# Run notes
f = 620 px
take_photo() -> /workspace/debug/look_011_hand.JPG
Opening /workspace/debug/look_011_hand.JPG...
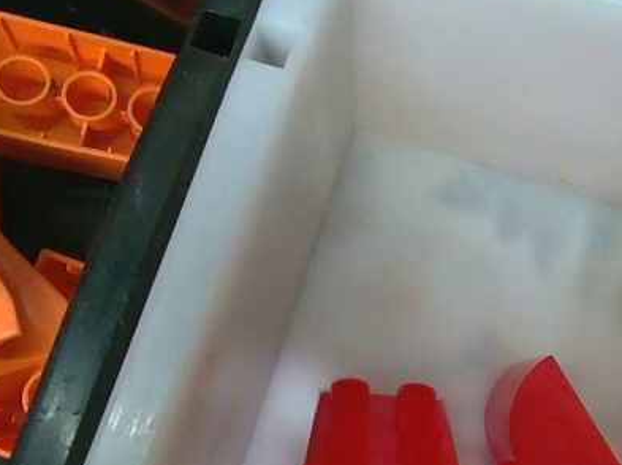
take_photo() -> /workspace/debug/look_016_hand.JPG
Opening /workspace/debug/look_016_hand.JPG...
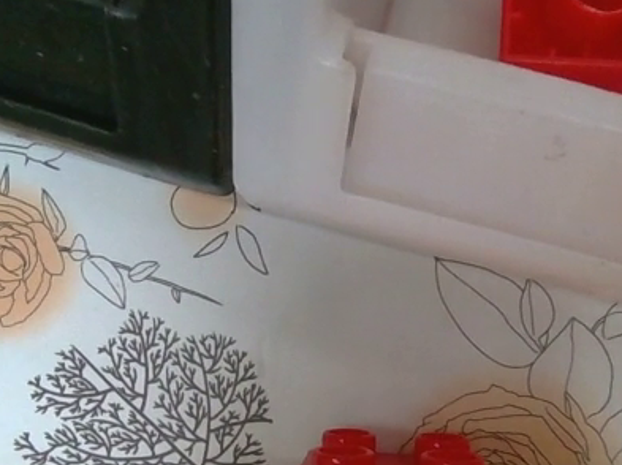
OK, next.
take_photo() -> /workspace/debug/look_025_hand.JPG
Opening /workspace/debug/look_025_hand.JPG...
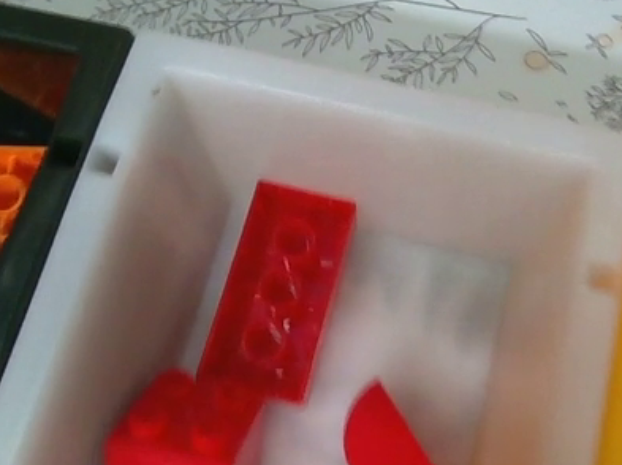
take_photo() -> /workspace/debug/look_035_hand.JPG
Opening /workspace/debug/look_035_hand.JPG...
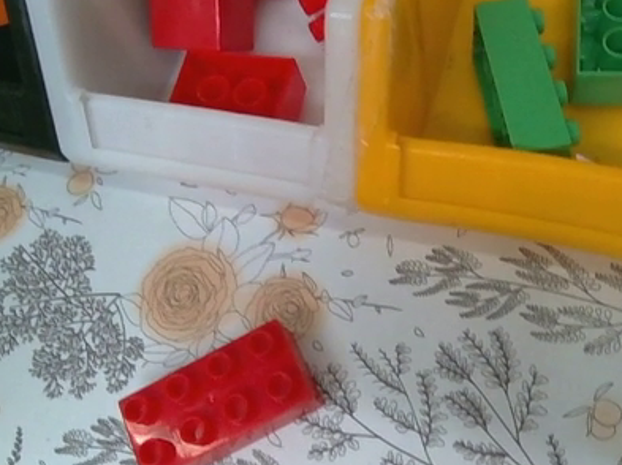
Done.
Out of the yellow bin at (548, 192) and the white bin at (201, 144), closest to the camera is the yellow bin.
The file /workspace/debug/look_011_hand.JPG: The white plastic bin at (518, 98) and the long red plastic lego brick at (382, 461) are 9 cm apart.
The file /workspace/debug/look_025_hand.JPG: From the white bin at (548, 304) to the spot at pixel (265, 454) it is 10 cm.
